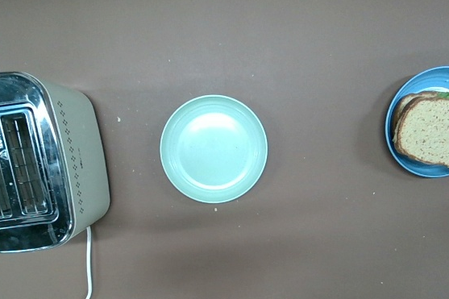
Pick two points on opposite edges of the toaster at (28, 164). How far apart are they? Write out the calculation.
True size ≈ 24.4 cm
Edges: (13, 72), (42, 248)
Apparent size = √((42 - 13)² + (248 - 72)²) = 178 px
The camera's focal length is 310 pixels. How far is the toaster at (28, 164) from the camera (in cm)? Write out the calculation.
Distance from the camera = focal length × true size / apparent size = 310 × 24.4 / 178 = 42.5 cm
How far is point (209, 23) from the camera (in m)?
0.56
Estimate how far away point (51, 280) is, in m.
0.65
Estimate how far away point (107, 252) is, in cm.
64.0
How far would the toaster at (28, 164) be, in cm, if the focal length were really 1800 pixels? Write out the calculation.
Distance from the camera = focal length × true size / apparent size = 1800 × 24.4 / 178 = 246.7 cm
